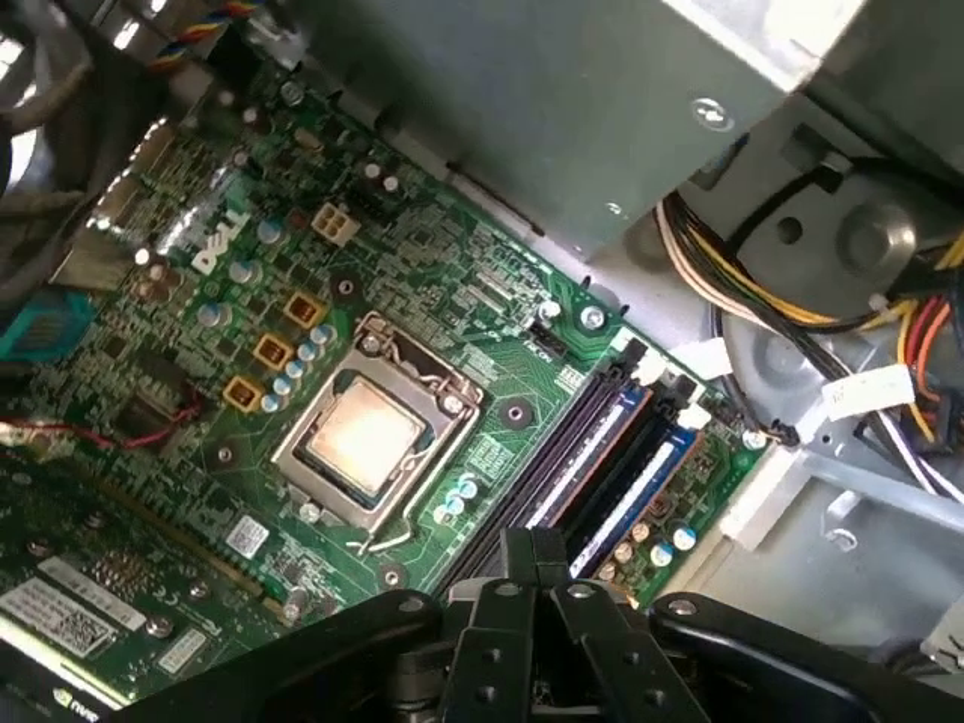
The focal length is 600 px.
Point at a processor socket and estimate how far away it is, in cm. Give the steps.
Pixel: (393, 413)
Endpoints: (327, 509), (431, 352)
Span in the image = sqrt((431 - 327)^2 + (509 - 352)^2) = 188 px
Real span: about 6.7 cm
Distance from the camera = focal length * real span / span in the image = 600 * 6.7 / 188 = 21.4 cm
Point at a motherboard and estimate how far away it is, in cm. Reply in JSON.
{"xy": [326, 383], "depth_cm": 21.0}
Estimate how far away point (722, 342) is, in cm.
21.3
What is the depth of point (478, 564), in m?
0.209
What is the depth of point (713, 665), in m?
0.100
